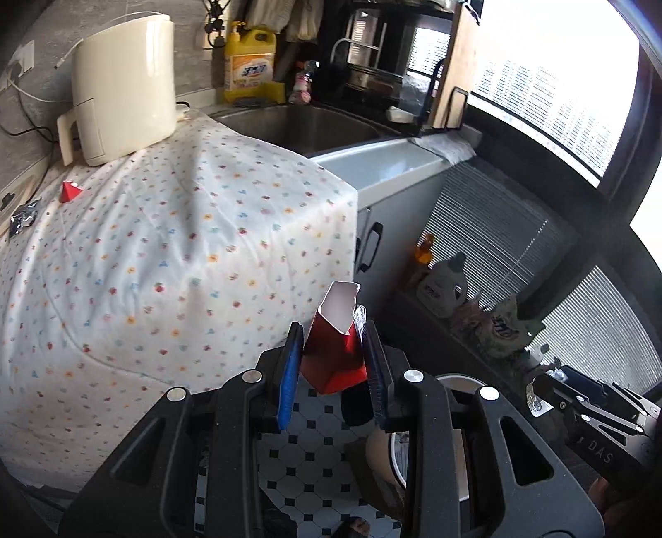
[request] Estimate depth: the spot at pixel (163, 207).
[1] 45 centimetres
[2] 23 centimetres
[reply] [2] 23 centimetres
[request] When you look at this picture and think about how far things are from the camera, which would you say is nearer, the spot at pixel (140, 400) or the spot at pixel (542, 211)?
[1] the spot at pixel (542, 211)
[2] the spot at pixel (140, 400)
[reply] [2] the spot at pixel (140, 400)
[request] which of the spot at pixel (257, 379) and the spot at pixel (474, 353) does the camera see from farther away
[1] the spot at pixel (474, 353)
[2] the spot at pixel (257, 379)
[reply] [1] the spot at pixel (474, 353)
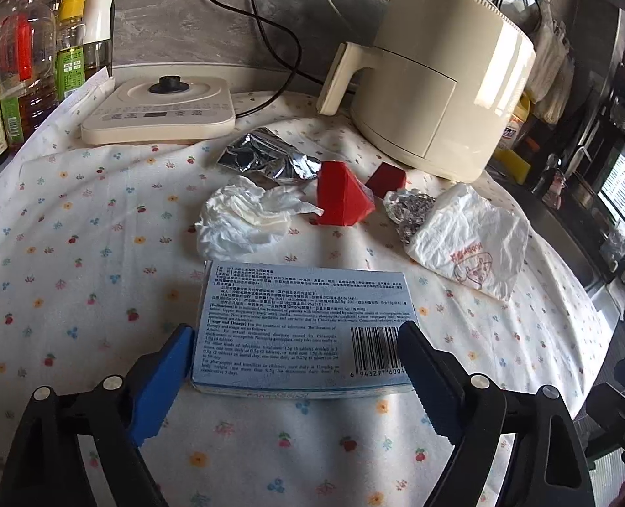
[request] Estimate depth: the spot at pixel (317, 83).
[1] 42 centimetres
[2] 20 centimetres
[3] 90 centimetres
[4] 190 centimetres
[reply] [1] 42 centimetres
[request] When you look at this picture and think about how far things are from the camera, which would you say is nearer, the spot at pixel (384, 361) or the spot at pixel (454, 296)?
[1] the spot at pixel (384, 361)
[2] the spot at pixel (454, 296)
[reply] [1] the spot at pixel (384, 361)
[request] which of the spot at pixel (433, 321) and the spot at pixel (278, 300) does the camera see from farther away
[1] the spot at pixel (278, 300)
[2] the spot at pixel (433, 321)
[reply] [2] the spot at pixel (433, 321)
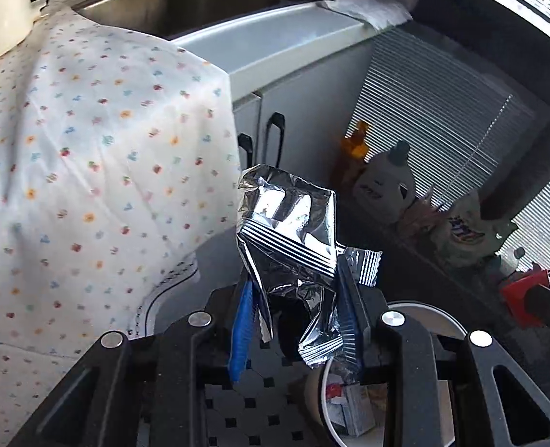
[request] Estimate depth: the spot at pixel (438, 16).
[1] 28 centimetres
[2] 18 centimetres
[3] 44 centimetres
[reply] [3] 44 centimetres
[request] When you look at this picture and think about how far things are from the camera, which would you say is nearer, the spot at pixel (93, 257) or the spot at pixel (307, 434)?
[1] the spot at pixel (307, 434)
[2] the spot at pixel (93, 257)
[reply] [2] the spot at pixel (93, 257)
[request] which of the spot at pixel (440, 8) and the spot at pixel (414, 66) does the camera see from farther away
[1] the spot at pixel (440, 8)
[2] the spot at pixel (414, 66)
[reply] [2] the spot at pixel (414, 66)
